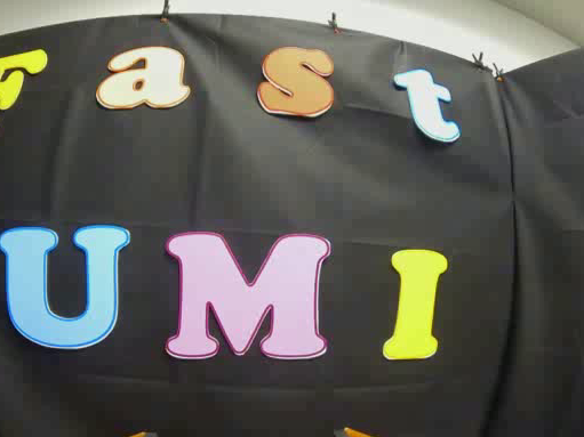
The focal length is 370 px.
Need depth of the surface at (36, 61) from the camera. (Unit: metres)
0.817 meters
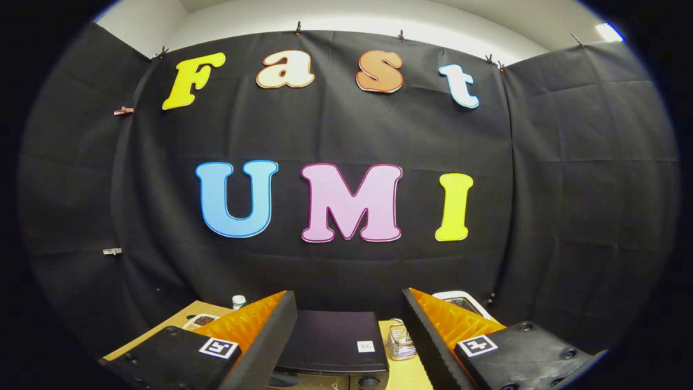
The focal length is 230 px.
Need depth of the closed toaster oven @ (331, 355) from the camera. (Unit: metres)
0.313 meters
